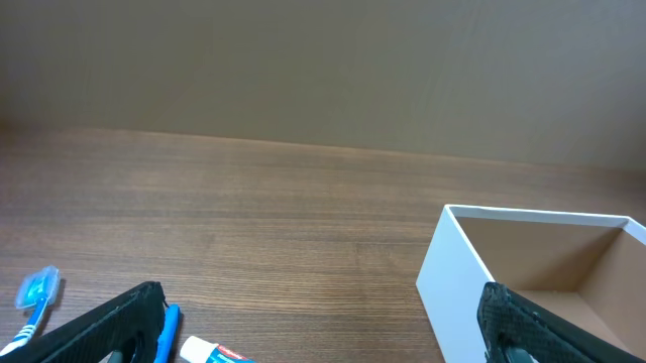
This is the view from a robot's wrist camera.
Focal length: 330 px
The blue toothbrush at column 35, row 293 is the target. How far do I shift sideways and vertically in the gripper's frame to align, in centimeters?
It's 23.6 cm to the left and 12.8 cm down in the gripper's frame.
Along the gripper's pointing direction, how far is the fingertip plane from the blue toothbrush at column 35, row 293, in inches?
Looks like 5.0 in.
